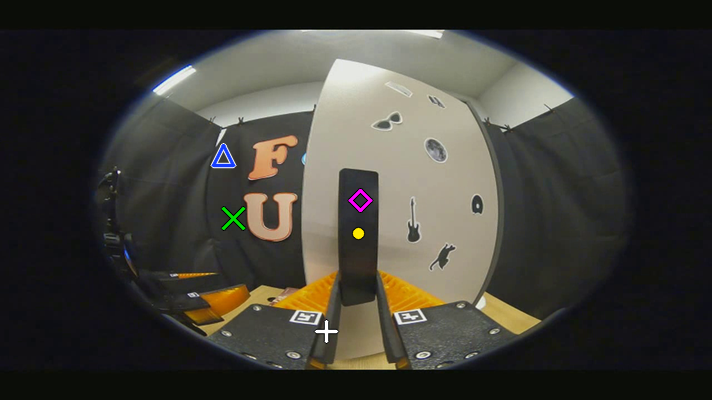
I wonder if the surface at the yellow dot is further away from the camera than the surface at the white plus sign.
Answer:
yep
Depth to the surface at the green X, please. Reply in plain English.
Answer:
Its depth is about 32.8in.
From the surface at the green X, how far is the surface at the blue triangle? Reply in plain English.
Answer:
They're about 20.1in apart.
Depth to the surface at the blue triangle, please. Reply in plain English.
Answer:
31.0in.
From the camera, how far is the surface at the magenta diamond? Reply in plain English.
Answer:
Maybe 5.4in.
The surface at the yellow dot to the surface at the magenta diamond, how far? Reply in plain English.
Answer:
Roughly 1.2in.
